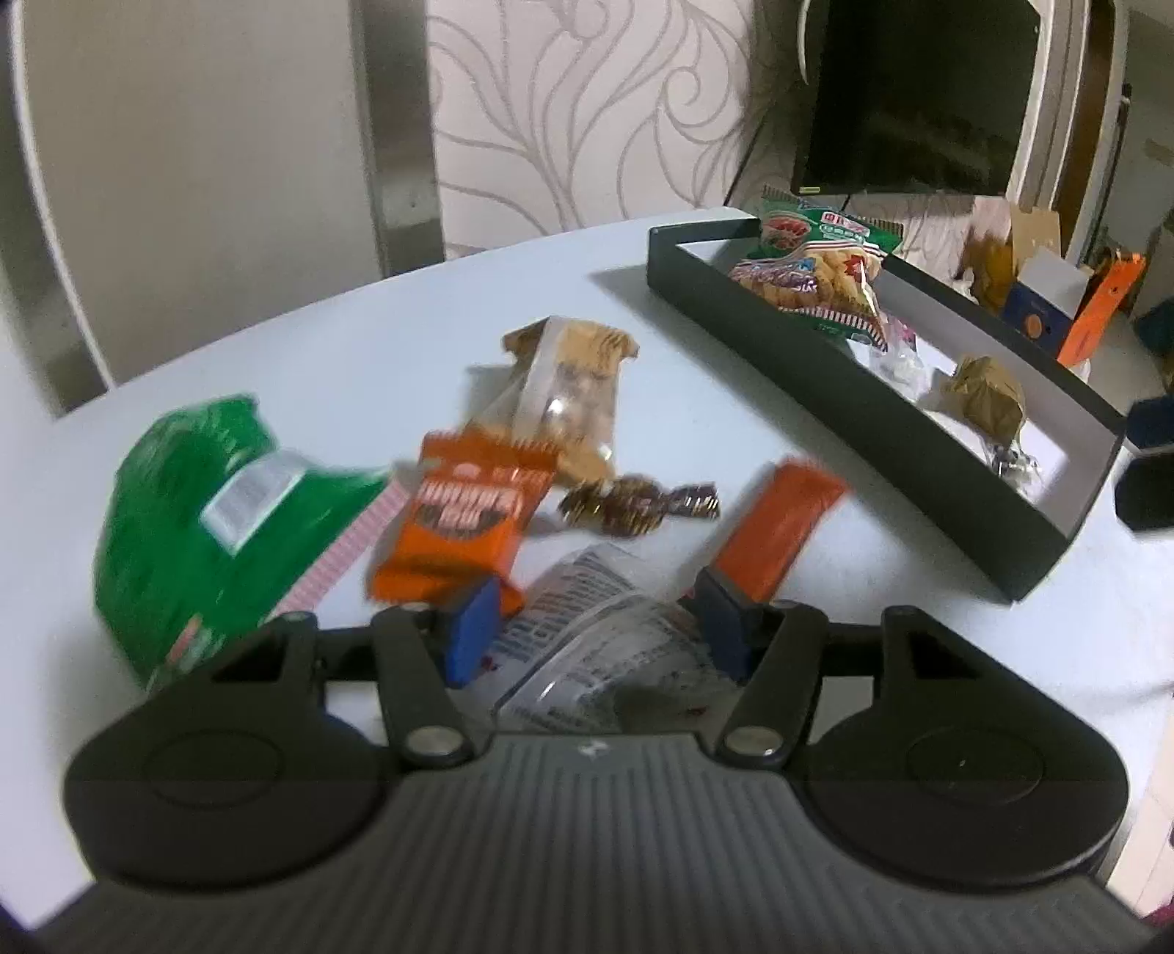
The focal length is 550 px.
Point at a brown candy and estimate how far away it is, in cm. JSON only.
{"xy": [625, 505], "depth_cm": 19.5}
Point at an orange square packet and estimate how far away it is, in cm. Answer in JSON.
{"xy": [483, 488], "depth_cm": 18.8}
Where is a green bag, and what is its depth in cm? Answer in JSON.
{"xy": [218, 518], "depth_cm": 12.6}
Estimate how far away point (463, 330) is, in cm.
30.7
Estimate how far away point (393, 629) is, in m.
0.090
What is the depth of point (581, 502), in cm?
19.2
